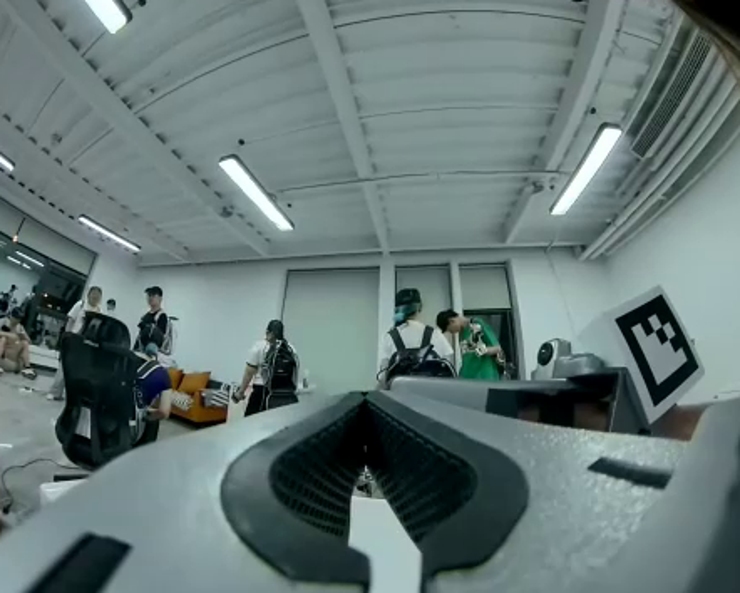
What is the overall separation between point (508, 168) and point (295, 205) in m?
2.452

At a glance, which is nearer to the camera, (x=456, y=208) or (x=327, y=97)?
(x=327, y=97)

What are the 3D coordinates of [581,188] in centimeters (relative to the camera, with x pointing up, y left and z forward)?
(97.5, -203.5, 187.5)

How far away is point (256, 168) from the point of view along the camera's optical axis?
2.287 meters

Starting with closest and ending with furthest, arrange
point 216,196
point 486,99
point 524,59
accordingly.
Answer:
point 524,59
point 486,99
point 216,196

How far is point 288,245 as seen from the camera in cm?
387.7

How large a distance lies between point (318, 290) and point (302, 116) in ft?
8.539

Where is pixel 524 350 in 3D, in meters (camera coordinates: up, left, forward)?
(-0.741, -2.015, 3.025)

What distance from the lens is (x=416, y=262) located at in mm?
3700

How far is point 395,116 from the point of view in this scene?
5.642 feet

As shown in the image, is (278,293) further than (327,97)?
Yes

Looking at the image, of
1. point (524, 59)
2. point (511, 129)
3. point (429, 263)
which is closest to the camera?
point (524, 59)

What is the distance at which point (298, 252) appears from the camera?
380.9 cm

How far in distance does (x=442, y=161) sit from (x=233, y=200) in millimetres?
2519

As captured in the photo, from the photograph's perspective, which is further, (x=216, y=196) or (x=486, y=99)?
(x=216, y=196)

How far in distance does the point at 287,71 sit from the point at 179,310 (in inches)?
178.93

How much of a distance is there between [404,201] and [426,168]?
0.577 metres

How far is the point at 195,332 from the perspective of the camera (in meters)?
3.926

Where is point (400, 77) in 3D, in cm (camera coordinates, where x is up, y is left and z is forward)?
(153.4, -23.5, 139.9)

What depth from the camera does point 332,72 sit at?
4.032 feet

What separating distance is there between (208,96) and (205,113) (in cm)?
19.1

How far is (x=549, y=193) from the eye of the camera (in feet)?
7.846

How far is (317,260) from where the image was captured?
4000mm
